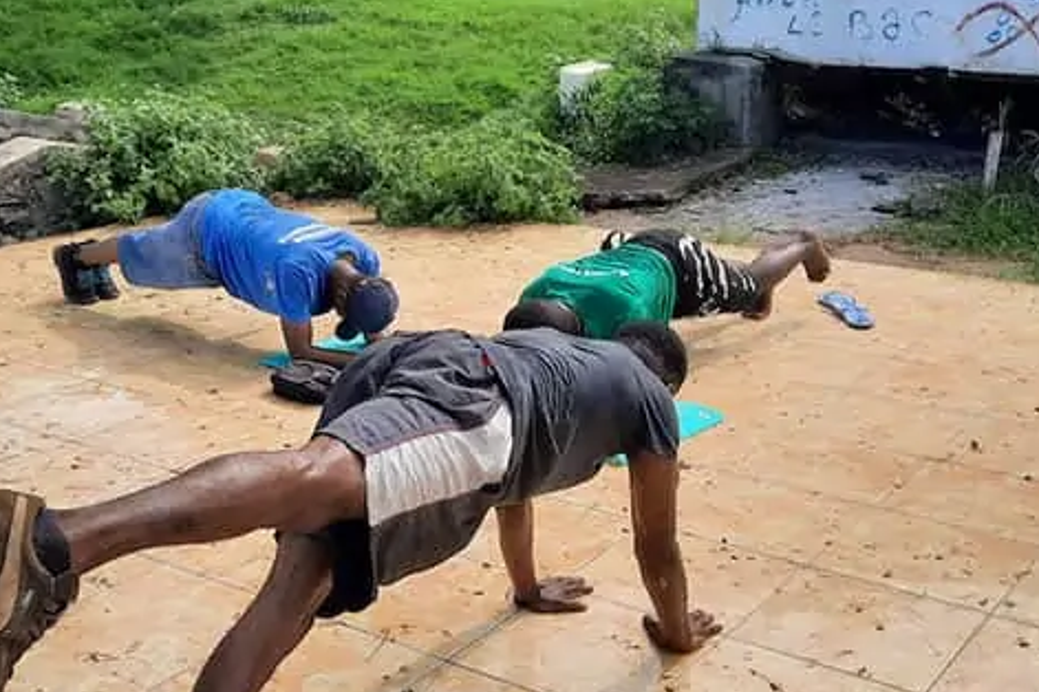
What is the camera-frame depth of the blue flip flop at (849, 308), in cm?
679.3
